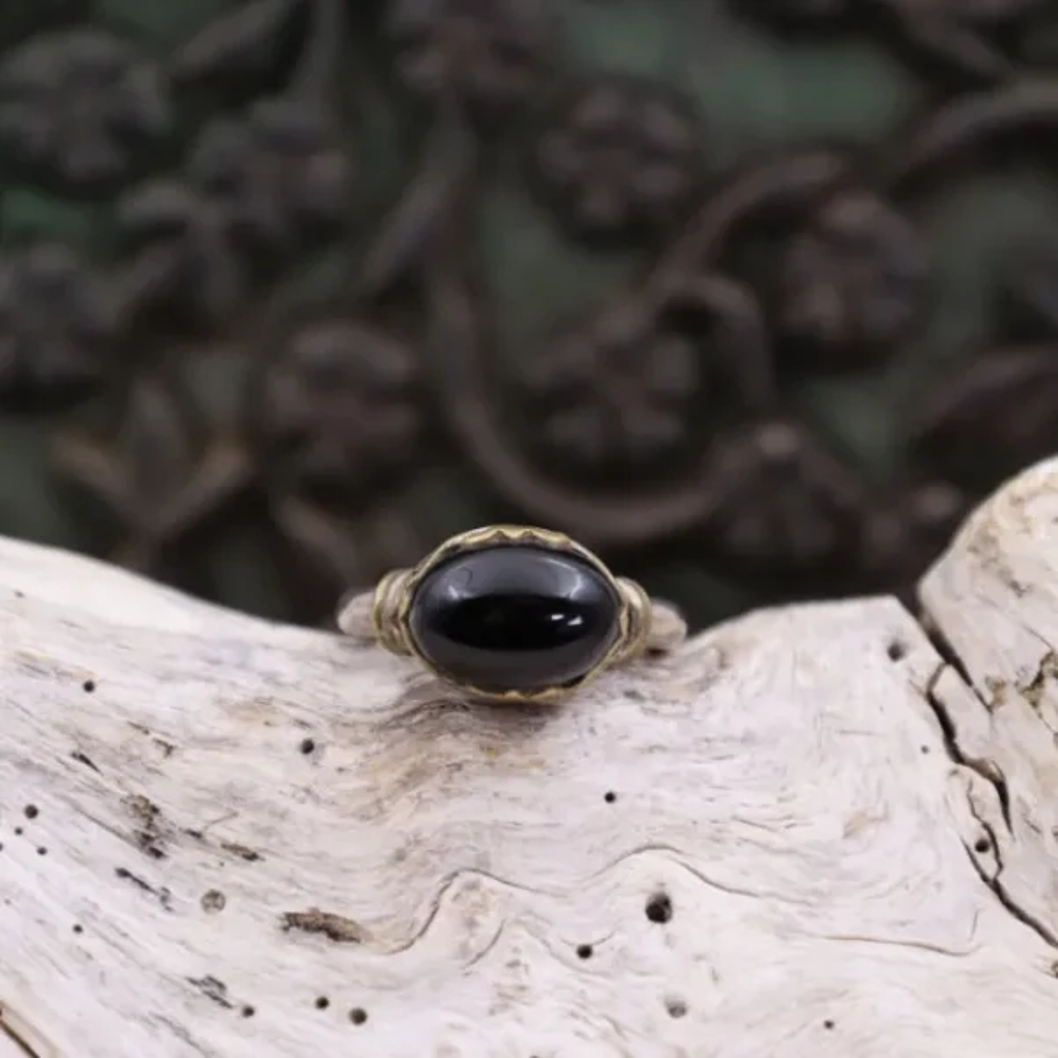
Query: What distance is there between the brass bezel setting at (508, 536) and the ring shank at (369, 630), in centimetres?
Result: 1.4 cm.
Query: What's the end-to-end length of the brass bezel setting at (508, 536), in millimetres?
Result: 17 mm.
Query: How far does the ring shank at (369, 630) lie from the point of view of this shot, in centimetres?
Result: 11.5 cm.
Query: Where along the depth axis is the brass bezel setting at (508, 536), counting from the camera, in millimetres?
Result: 106 mm.
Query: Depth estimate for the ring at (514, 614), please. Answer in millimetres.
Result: 104 mm.
